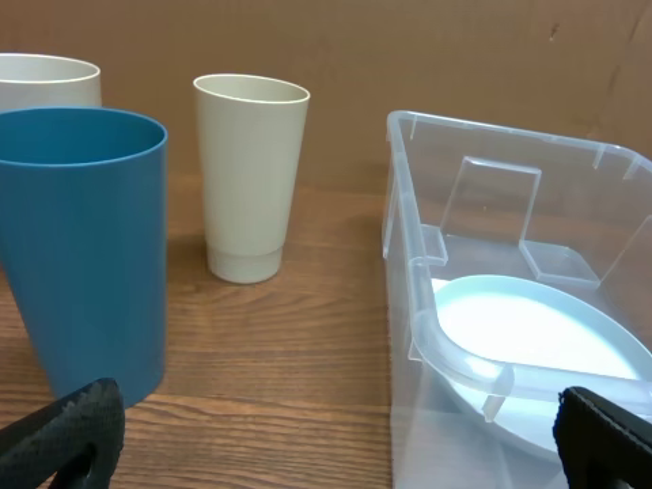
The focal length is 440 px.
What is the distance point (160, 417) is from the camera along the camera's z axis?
274mm

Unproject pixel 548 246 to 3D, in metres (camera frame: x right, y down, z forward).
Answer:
(0.270, 0.003, 0.525)

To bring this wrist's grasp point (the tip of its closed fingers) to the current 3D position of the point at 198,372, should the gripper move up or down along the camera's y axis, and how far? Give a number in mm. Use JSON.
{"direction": "down", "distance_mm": 55}

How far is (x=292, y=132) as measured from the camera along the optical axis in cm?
33.4

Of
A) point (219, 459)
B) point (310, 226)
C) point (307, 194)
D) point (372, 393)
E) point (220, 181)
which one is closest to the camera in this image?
point (219, 459)

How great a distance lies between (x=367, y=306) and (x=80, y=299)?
0.237 meters

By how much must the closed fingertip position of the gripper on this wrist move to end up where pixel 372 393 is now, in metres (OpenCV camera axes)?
(0.030, 0.071, 0.215)

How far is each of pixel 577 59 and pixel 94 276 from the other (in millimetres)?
580

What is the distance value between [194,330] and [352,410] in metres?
0.137

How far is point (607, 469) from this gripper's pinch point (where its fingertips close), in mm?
52

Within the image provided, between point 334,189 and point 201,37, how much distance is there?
0.247 m

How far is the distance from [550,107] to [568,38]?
8.3 centimetres

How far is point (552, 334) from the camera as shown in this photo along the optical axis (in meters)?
0.350

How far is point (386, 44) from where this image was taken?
0.521m

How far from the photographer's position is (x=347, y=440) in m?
0.274

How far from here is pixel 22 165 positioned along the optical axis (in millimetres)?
178

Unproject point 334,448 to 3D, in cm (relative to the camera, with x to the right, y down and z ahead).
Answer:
(0.6, 12.5, 26.8)

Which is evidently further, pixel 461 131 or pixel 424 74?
pixel 424 74

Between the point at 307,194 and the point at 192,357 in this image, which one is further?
the point at 307,194

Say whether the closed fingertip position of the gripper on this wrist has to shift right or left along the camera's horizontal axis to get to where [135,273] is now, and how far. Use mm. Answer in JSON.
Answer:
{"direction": "left", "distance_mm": 101}

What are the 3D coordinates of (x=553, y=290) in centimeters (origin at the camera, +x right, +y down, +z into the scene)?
(20.3, 4.1, 38.3)

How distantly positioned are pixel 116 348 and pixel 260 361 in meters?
0.106

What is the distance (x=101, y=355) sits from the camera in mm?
246

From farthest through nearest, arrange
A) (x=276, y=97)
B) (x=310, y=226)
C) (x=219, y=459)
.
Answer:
1. (x=310, y=226)
2. (x=276, y=97)
3. (x=219, y=459)

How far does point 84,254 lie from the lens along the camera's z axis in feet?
0.683

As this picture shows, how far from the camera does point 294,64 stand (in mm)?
535

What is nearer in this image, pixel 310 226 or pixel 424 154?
pixel 424 154
